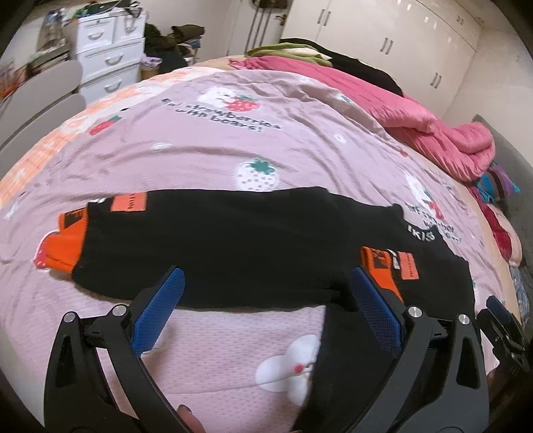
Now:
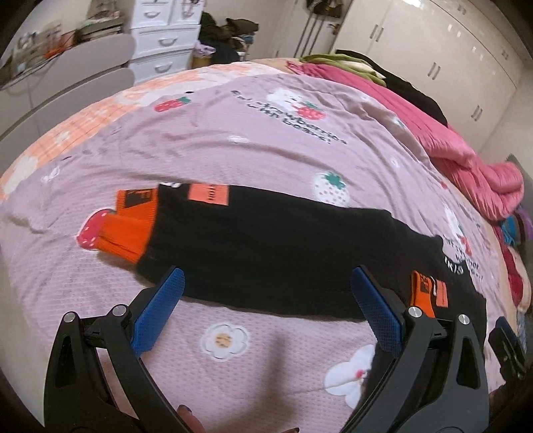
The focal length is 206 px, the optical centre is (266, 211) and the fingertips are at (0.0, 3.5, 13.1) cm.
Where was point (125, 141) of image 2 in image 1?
[66, 169]
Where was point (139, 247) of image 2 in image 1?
[74, 259]
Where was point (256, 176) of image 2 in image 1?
[175, 178]
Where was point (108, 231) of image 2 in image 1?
[51, 250]
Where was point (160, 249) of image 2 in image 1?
[88, 259]
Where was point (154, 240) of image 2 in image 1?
[85, 252]
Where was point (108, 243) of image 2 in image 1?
[51, 260]
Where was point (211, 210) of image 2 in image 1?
[131, 217]
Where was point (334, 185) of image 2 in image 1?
[261, 171]
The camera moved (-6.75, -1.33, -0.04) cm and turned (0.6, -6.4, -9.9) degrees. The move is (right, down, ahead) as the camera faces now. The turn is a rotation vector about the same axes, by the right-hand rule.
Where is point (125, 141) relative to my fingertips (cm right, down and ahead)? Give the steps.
Same point in image 1: (66, 169)
Lens distortion: too large to triangulate
Depth by eye ≈ 22.7 cm
Right of the camera ≈ -19.7 cm
Down from the camera ≈ -9.9 cm
Offset = (right, down, depth) - fingertips = (-19.7, -9.9, 22.7) - (0.0, 3.5, 13.1) = (-19.7, -13.4, 9.6) cm
Is that point where the fingertips would close? no
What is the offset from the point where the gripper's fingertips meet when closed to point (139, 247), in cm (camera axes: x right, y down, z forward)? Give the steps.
Same point in image 1: (74, 259)
Lens distortion: too large to triangulate
Depth by eye ≈ 14.6 cm
Right of the camera ≈ -10.5 cm
Down from the camera ≈ 3.0 cm
Offset = (right, down, depth) - fingertips = (-10.5, 3.0, 14.6) - (0.0, 3.5, 13.1) = (-10.5, -0.5, 1.5) cm
Is that point where the fingertips would close? no
